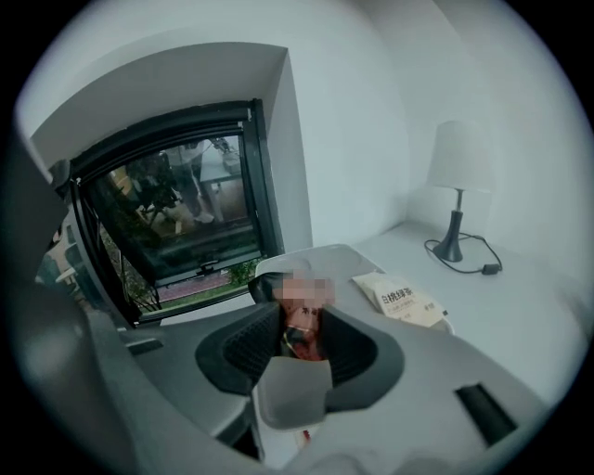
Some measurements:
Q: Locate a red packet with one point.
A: (303, 342)
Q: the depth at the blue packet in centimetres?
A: I don't see a blue packet.
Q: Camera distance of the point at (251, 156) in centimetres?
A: 49.0 centimeters
